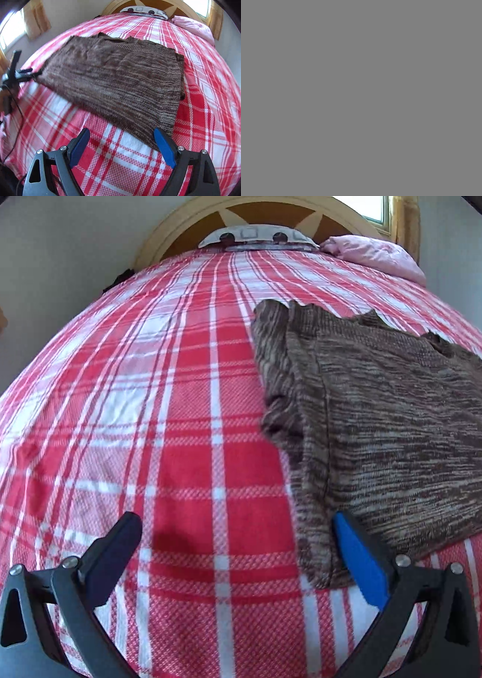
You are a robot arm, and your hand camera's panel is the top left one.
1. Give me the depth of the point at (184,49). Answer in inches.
The point at (184,49) sits about 10.4 in away.
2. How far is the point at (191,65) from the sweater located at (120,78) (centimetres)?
Approximately 23.7 cm.
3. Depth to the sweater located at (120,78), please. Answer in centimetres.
Close to 16.6 cm.
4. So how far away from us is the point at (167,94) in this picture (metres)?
Around 0.135 m.
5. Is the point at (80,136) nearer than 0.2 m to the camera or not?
Yes
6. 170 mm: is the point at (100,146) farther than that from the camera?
No
